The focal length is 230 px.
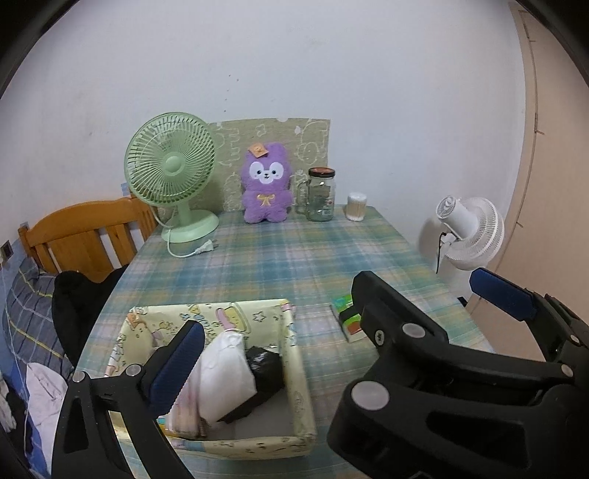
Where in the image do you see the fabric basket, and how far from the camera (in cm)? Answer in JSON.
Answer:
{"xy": [295, 354], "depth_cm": 18.7}

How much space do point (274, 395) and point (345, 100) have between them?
2.340 feet

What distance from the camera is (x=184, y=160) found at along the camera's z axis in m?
0.40

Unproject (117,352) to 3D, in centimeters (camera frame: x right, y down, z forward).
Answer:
(-18.7, 9.8, 16.6)

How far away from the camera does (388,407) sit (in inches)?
1.45

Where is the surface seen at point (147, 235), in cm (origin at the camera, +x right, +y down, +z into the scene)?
(-49.8, -7.3, 63.4)

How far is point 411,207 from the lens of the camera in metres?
0.77

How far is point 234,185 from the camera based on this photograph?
25.38 inches

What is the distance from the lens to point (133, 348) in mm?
192

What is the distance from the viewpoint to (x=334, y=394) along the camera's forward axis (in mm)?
238

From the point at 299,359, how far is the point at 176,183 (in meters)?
0.43

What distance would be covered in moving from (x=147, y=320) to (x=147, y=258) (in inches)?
12.41

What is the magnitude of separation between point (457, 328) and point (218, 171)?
703mm

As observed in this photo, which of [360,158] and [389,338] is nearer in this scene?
[389,338]

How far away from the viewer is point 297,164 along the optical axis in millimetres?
638

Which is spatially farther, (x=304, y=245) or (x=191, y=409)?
(x=304, y=245)

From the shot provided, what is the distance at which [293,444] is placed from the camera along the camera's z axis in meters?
0.12

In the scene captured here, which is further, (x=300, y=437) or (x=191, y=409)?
(x=191, y=409)
